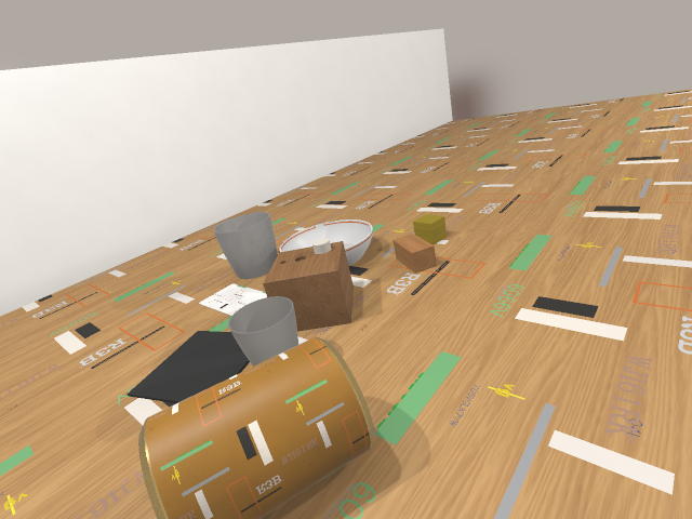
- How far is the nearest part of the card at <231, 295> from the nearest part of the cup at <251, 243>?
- 1.5 centimetres
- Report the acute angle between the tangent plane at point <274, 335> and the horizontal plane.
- 83°
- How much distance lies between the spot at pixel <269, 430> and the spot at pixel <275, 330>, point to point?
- 10.9 centimetres
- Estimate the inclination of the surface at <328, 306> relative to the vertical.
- 0°
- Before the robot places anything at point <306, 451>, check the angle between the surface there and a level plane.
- 77°
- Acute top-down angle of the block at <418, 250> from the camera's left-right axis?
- 72°
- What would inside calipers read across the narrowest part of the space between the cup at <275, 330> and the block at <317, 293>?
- 2.7 centimetres
